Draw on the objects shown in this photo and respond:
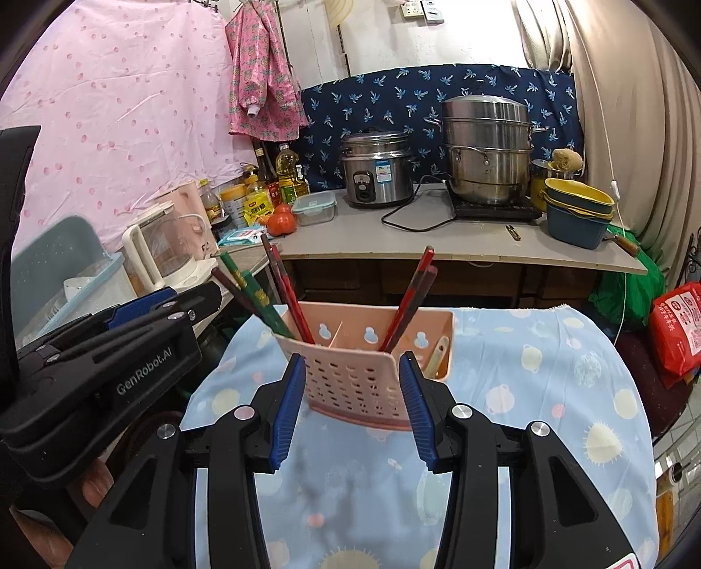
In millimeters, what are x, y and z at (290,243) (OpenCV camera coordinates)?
(-182, -152, 780)

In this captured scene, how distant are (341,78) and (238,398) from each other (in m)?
1.279

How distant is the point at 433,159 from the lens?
39.97 inches

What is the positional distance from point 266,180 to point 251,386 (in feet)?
2.832

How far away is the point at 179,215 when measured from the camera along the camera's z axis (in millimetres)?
615

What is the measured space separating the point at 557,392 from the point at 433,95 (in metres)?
1.059

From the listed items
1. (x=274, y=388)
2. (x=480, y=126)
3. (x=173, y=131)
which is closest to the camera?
(x=274, y=388)

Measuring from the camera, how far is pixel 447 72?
2.421 feet

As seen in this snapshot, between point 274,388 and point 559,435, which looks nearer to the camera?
point 274,388

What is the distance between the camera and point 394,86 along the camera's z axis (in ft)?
2.734

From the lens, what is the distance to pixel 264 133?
0.986 metres

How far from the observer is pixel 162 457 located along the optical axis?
0.050m

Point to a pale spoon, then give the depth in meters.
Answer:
(436,357), 0.287 meters

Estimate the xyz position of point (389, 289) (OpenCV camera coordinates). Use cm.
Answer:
(11.2, -1.5, 81.8)

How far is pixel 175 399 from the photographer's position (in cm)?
61.8

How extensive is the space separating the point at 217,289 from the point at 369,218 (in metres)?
0.746

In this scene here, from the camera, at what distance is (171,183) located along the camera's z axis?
714 mm

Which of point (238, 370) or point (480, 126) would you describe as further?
point (480, 126)
